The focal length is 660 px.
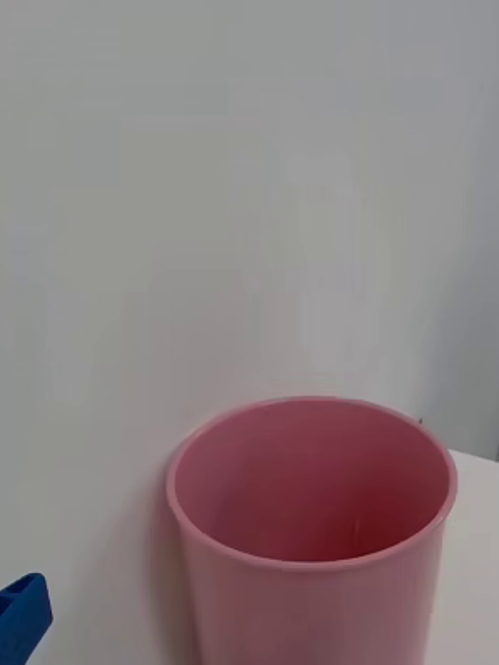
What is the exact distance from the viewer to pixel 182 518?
0.34m

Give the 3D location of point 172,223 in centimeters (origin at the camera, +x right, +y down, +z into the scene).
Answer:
(-4.1, -5.8, 36.6)

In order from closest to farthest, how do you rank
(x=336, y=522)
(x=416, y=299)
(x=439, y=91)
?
(x=336, y=522) → (x=439, y=91) → (x=416, y=299)

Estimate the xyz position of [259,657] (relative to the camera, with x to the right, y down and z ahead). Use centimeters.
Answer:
(0.5, 18.0, 34.7)

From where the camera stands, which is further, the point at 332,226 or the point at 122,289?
the point at 332,226

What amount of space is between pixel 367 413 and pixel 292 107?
0.21 metres

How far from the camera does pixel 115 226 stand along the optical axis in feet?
1.09

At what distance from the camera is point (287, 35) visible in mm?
422

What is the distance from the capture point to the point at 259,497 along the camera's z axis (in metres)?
0.47

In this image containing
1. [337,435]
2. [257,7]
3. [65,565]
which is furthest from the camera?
[337,435]

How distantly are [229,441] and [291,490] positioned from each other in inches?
2.97

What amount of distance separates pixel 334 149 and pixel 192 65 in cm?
16.9

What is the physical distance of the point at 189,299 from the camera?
38.8 centimetres

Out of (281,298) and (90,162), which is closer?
(90,162)

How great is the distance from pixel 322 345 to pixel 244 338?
0.392ft

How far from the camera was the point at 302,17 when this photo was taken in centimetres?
43.2

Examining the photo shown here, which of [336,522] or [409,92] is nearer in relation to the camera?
[336,522]

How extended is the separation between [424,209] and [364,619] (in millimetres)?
471

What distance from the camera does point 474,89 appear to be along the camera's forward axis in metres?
0.74

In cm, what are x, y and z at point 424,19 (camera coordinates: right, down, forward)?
(15.3, -27.1, 58.9)

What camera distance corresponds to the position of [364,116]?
1.740ft

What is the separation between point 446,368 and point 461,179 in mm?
255

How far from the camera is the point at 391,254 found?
63.5 centimetres
